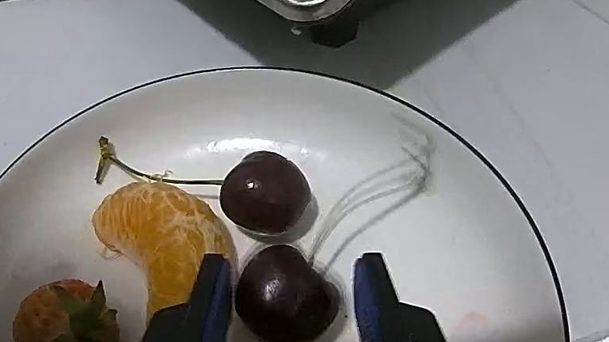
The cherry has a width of 1.1 inches.
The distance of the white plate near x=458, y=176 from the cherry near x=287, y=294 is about 2.5 inches.
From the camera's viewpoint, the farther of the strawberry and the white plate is the white plate.
